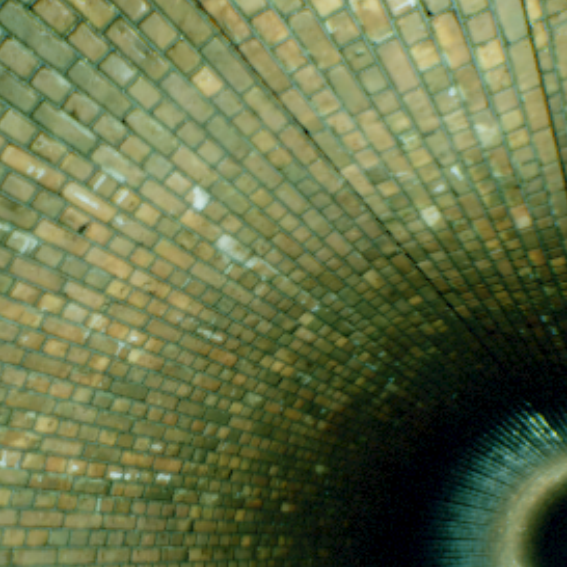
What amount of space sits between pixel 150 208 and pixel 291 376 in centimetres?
219

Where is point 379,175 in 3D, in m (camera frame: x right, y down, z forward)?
(0.39, -0.46, 3.23)

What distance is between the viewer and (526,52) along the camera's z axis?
8.77ft

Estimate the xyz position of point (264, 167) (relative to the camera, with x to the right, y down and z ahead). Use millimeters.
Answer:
(-114, -503, 3095)

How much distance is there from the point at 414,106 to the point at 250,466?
290 cm

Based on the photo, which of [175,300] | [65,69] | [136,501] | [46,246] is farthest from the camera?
[136,501]

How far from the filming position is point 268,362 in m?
4.41

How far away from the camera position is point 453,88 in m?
2.77

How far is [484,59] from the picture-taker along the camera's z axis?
2.66m

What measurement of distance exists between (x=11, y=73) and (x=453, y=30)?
1.47 meters

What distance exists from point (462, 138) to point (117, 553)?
107 inches

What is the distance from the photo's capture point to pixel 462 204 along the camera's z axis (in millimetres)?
3622

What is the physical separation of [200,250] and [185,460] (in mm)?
1505

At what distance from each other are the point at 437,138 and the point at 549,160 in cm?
64

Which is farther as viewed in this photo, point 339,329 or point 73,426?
point 339,329

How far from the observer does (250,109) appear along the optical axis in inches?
109

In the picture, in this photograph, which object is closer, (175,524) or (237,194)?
(237,194)

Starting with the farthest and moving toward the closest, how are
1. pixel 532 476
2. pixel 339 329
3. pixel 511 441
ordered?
pixel 532 476 → pixel 511 441 → pixel 339 329

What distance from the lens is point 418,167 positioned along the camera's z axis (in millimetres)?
3228

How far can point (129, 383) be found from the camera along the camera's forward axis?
341 centimetres

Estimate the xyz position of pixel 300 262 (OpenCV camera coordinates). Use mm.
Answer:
(58, -95, 3863)

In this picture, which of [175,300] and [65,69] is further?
[175,300]

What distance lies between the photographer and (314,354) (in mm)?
4770
